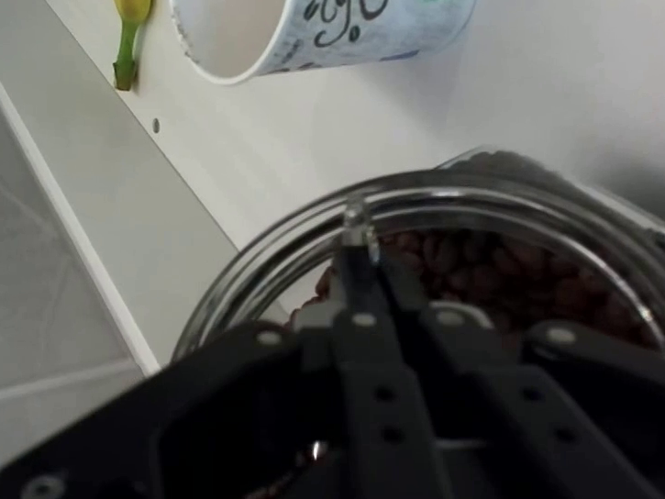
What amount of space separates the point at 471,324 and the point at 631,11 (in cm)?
18.2

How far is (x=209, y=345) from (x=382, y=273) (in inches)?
2.08

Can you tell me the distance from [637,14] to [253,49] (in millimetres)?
142

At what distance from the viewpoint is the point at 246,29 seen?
0.279m

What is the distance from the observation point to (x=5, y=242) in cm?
41.7

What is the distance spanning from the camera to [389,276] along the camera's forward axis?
0.510ft

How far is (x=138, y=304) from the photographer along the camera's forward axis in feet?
1.321

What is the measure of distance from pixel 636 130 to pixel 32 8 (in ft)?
2.098

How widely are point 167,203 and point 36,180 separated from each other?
9.8cm

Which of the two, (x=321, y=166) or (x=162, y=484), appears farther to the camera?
(x=321, y=166)

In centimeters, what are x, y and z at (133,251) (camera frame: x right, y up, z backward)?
(-13.3, -0.2, -43.7)

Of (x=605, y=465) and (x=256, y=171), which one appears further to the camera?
(x=256, y=171)

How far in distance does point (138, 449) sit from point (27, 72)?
0.575m

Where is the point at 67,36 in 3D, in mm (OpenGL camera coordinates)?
(-272, 219, -655)

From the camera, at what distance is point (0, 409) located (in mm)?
329

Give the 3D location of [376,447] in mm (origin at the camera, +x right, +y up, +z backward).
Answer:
(5, -25, -88)

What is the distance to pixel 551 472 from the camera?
3.35 inches

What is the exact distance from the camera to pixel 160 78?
525 millimetres

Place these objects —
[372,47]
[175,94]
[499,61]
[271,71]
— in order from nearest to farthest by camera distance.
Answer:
[271,71] → [372,47] → [499,61] → [175,94]

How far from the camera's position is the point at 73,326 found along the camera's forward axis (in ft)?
1.264

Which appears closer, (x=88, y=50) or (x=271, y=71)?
(x=271, y=71)

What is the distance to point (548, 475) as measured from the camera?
0.085 m

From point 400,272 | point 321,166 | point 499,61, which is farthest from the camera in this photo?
point 321,166
